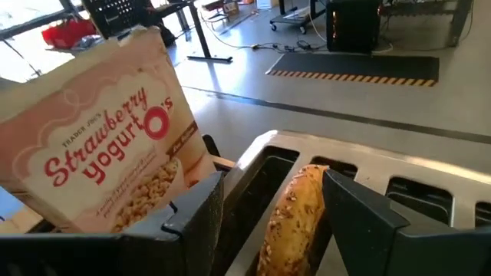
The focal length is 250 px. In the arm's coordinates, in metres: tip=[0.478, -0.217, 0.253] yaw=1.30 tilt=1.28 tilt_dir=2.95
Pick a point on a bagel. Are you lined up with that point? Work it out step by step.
Bagel: at (295, 221)
Going straight down, the gripper lands at: (292, 250)
Error right in the picture ~ 0.005 m
Error up in the picture ~ 0.015 m
Picture right, in the arm's axes = (cos(yaw), sin(yaw)) = (cos(1.30), sin(1.30)) = (0.267, 0.964)
Picture up, in the arm's axes = (-sin(yaw), cos(yaw)) = (-0.964, 0.267)
Move = error right * picture right + error up * picture up = 0.005 * (0.267, 0.964) + 0.015 * (-0.964, 0.267) = (-0.013, 0.009) m
Target = tip + move = (0.478, -0.217) + (-0.013, 0.009) = (0.465, -0.208) m
Distance to move = sqrt((-0.013)**2 + 0.009**2) = 0.016 m
Lined up (within 0.02 m)? 0.016 < 0.02, so yes
